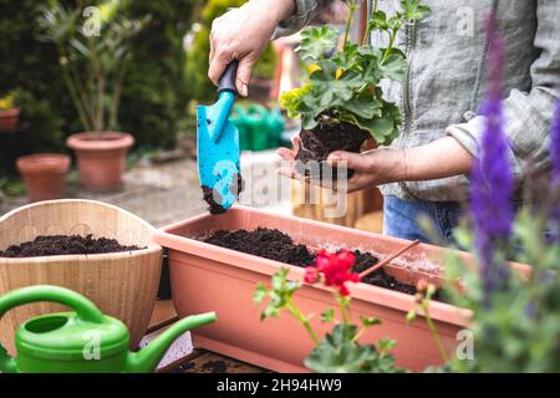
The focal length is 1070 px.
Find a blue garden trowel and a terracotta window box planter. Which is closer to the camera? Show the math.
Blue garden trowel: at (219, 147), depth ≈ 182.0 cm
Terracotta window box planter: at (284, 333), depth ≈ 161.2 cm
Comparison: 161.2 < 182.0
Answer: terracotta window box planter
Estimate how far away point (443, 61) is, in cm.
181.5
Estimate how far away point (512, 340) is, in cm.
115.2
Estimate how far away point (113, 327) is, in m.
1.453
